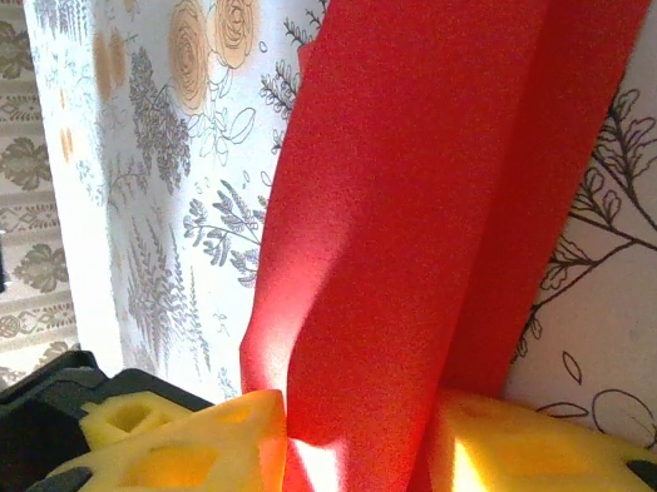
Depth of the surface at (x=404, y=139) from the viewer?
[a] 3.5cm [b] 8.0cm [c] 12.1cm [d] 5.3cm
[b]
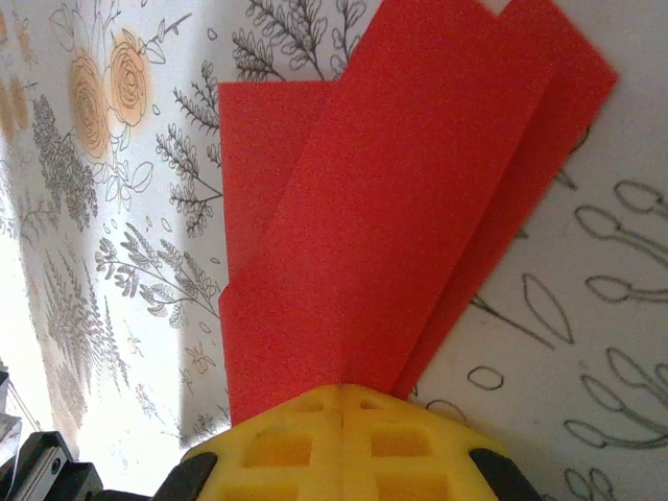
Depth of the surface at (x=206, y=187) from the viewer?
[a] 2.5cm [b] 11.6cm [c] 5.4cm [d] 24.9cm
[b]
